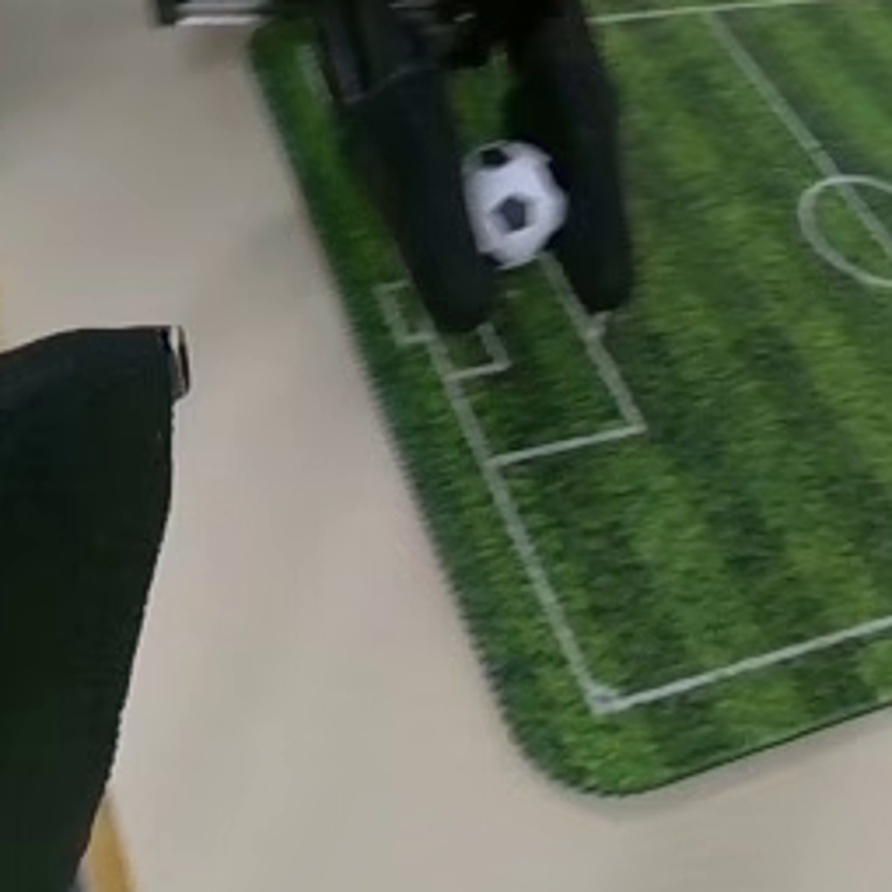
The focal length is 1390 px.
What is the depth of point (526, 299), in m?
0.269
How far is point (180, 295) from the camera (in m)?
0.256
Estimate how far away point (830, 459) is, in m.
0.251
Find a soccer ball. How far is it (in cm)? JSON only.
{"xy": [515, 201], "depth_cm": 24.9}
